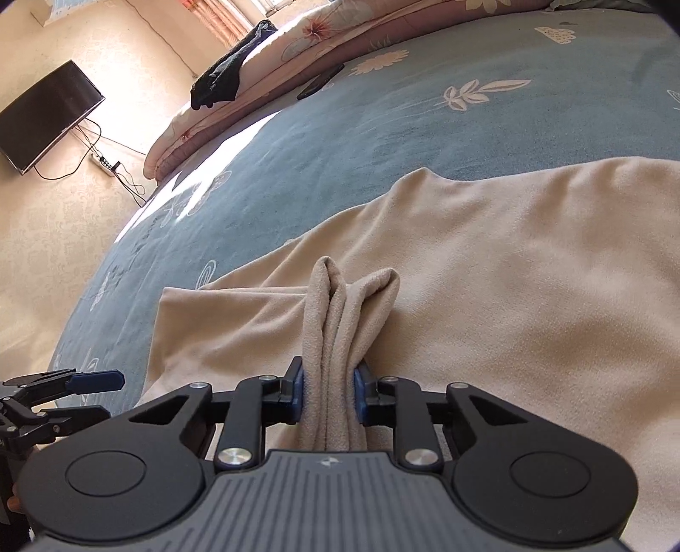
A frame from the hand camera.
Check which of the cream cloth near (x=340, y=340) and pixel (x=482, y=67) is farther from the camera. pixel (x=482, y=67)
Check which of pixel (x=70, y=211) and pixel (x=449, y=310) is farther from the camera. pixel (x=70, y=211)
Check which of pixel (x=220, y=409) and pixel (x=387, y=508) is farther from the camera. pixel (x=220, y=409)
Check which of pixel (x=482, y=116) and pixel (x=387, y=346) is farther from the camera. pixel (x=482, y=116)
